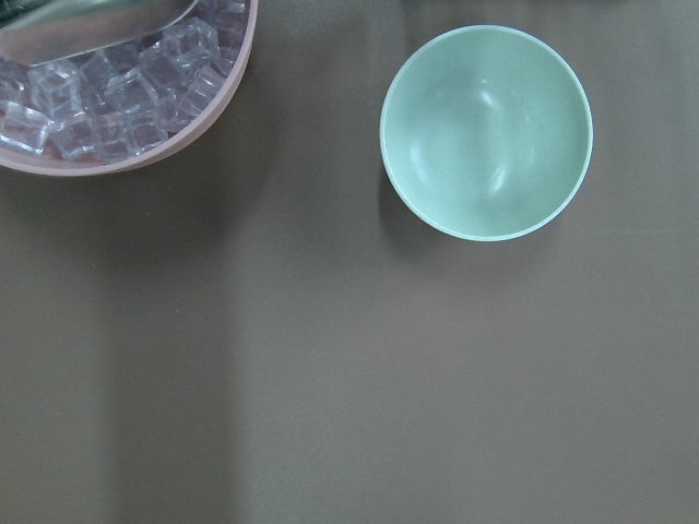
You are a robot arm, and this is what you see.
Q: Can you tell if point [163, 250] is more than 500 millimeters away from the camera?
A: No
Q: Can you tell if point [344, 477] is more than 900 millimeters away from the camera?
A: No
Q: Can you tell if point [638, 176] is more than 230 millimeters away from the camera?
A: Yes
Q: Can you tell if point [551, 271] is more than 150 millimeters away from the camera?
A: Yes
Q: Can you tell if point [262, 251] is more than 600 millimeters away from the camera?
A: No
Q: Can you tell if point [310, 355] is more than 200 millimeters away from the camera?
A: Yes
